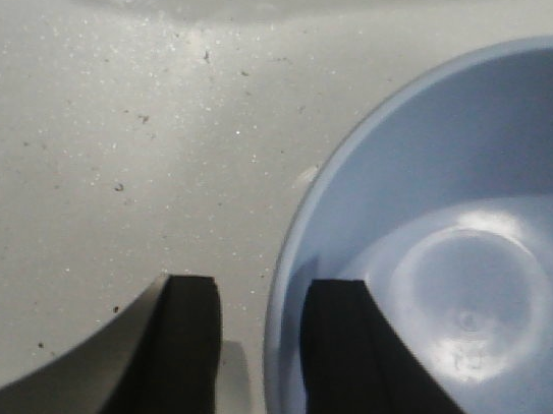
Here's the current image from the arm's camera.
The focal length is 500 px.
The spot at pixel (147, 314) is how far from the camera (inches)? 3.7 in
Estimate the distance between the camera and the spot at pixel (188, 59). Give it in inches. 6.5 in
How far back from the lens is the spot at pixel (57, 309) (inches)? 6.1 in
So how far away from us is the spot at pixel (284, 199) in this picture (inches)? 6.5 in
